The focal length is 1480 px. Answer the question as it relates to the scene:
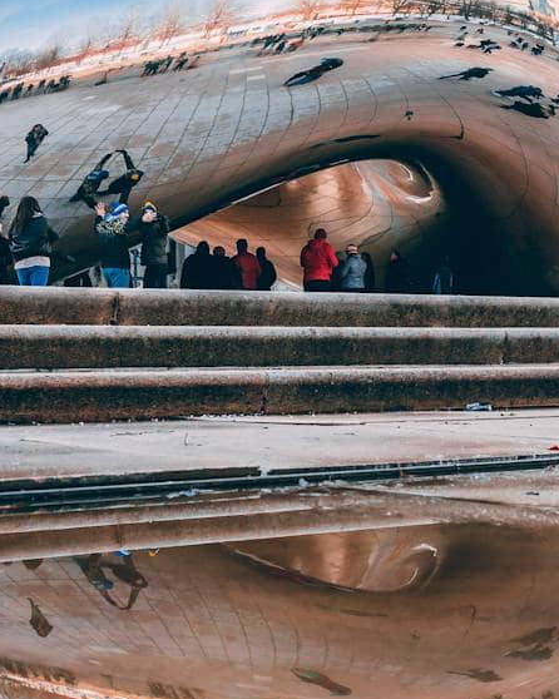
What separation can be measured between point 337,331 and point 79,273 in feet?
11.8

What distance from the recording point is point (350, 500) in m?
4.34

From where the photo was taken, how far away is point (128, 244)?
11.9m

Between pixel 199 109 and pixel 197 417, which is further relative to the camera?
pixel 199 109

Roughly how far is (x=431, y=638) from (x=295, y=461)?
2.58m

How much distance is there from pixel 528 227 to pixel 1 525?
33.6 feet

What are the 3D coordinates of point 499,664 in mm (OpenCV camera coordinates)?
(341, 488, 2352)

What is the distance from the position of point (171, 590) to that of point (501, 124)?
10060mm

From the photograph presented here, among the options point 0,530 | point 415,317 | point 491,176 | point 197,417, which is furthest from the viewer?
point 491,176

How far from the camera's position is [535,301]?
11431mm

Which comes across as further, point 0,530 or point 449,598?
point 0,530

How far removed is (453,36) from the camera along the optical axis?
11.9 m

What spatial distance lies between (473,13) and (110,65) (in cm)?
302

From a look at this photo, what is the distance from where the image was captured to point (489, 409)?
28.9ft

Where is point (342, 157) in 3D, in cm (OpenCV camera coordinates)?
(53, -161, 1237)

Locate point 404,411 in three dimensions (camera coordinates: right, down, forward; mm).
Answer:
(713, 352, 8568)

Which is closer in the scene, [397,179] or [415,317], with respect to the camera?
[415,317]

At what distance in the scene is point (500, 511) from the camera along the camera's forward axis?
409 cm

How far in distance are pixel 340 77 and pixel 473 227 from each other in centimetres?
260

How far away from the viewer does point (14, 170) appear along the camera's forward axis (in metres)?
11.2

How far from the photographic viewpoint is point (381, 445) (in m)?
5.87

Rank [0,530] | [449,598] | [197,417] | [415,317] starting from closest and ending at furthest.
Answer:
[449,598]
[0,530]
[197,417]
[415,317]

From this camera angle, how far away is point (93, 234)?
38.6 ft
